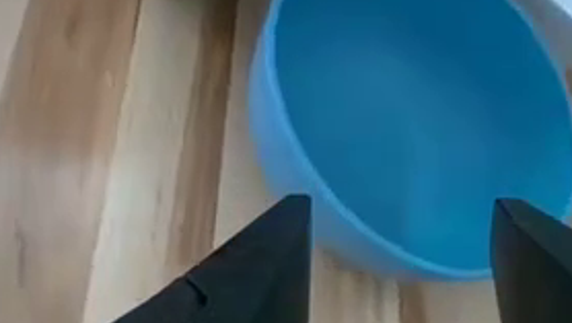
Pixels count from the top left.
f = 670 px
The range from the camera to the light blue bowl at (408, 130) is 0.32 m.
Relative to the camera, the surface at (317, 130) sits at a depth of 0.29 m.
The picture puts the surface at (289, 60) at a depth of 0.29 m.
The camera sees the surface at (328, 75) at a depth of 0.30 m.
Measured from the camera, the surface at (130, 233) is 0.26 m away.
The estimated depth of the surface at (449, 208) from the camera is 0.30 m.
